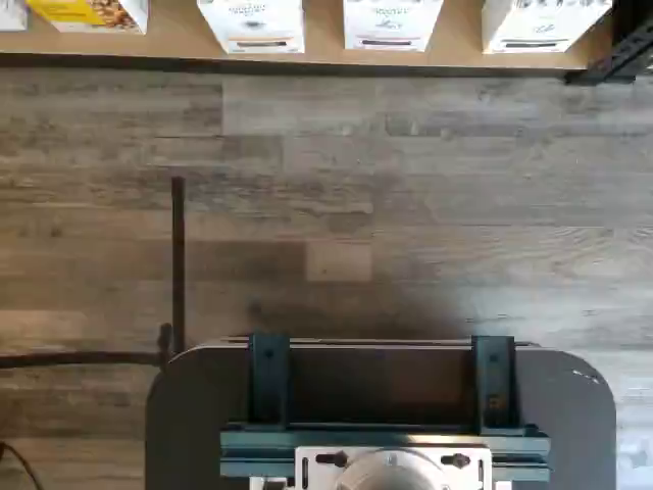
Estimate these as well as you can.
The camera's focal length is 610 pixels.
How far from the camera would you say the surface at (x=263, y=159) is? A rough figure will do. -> It's about 40 inches away.
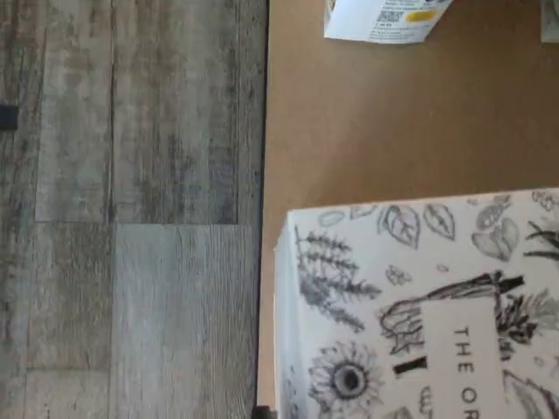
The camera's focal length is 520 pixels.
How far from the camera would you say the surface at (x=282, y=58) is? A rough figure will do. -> It's about 12 inches away.
